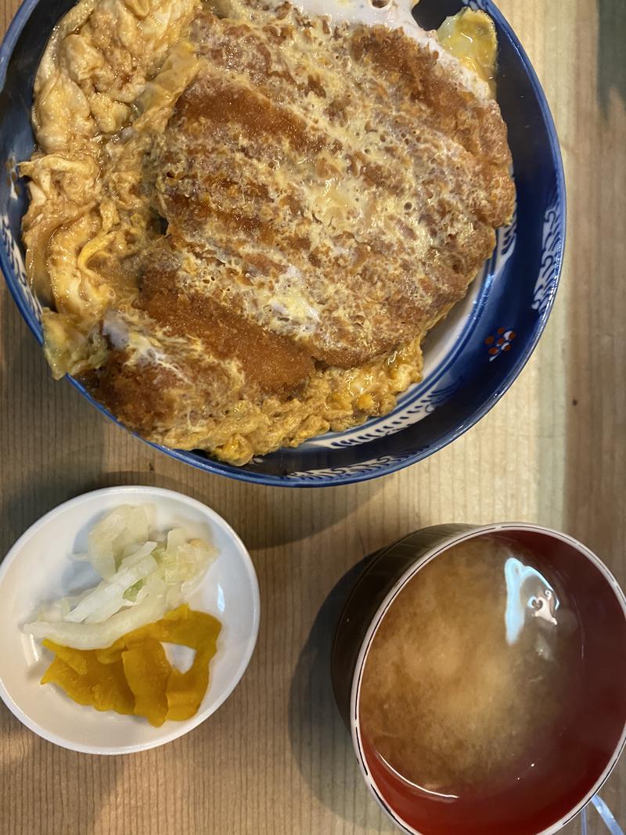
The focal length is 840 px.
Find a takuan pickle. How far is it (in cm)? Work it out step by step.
Location: (141, 669)
Edge pixels: (41, 682), (214, 653)
Span in the image = sqrt((214 - 41)^2 + (682 - 653)^2) = 175 px
Real span ≈ 6.2 cm
Distance from the camera = focal length * real span / span in the image = 840 * 6.2 / 175 = 29.8 cm
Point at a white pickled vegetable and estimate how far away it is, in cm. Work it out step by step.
Location: (125, 582)
Edge pixels: (37, 637), (187, 537)
Span in the image = sqrt((187 - 37)^2 + (637 - 537)^2) = 180 px
Real span ≈ 6.3 cm
Distance from the camera = focal length * real span / span in the image = 840 * 6.3 / 180 = 29.4 cm
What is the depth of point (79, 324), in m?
0.250
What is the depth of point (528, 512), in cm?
32.4
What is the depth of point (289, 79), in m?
0.250
